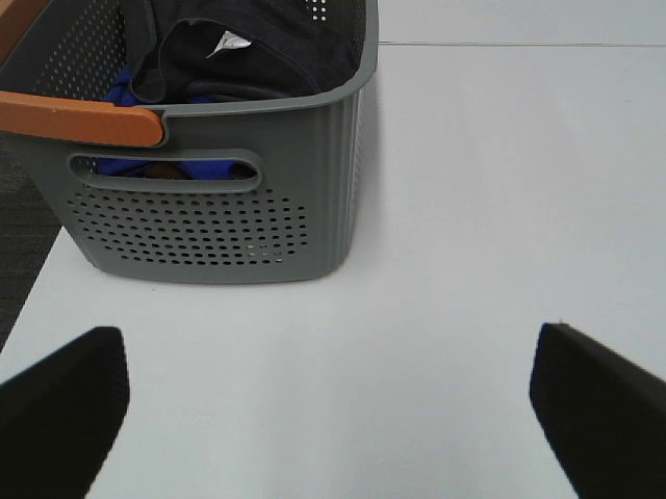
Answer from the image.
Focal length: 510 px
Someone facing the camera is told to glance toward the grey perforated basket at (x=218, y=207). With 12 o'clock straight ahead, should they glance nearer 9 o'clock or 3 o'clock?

3 o'clock

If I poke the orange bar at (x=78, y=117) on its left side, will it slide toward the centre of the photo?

yes

